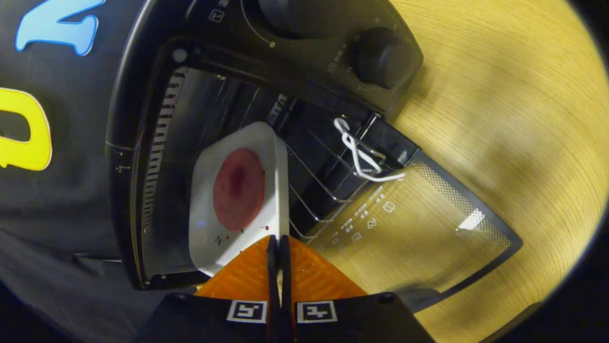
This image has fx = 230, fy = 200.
- For this image, is the camera closer to the spot at column 454, row 122 or not, when compared with the spot at column 324, row 55?
- no
- For this image, is the camera closer to the spot at column 367, row 97 or not, when compared with the spot at column 410, row 106?
- yes
- For this image, is the camera closer to the spot at column 284, row 45 or not, when compared with the spot at column 441, row 210?
- yes
- From this vantage point, how far off is the spot at column 148, row 73, in cm?
- The camera is 5.9 cm from the spot at column 148, row 73.
